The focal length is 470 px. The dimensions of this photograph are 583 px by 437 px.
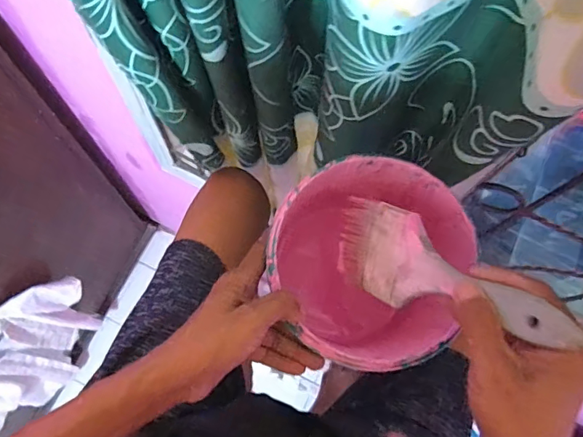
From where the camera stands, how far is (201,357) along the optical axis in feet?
0.991

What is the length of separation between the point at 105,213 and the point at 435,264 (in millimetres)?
1534

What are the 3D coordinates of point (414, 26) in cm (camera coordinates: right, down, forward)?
(8.0, -12.5, 31.0)

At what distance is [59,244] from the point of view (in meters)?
1.518

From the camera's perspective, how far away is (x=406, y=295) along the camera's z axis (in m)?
0.352

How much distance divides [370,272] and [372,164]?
0.089 m

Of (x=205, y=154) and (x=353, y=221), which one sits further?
(x=205, y=154)

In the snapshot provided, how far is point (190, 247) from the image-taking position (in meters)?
0.487

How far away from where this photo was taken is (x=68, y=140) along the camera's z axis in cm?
138.4

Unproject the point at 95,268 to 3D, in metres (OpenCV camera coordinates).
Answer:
(-0.716, 0.181, 1.701)

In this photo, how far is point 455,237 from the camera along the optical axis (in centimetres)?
38.8

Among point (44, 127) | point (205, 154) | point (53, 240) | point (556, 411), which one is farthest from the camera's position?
point (53, 240)

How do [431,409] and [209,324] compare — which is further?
[431,409]

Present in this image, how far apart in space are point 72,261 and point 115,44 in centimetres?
137.9

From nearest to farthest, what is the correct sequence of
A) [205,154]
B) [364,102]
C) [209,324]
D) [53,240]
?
[209,324] < [364,102] < [205,154] < [53,240]

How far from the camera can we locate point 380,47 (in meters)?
0.323

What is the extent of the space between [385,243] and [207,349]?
15.7 centimetres

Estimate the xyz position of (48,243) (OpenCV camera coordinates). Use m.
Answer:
(-0.775, 0.080, 1.482)

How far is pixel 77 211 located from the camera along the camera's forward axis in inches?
60.55

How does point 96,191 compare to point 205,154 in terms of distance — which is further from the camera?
point 96,191

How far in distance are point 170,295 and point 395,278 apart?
0.225 m

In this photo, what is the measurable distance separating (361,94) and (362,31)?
0.079m

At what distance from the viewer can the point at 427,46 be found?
1.142 ft
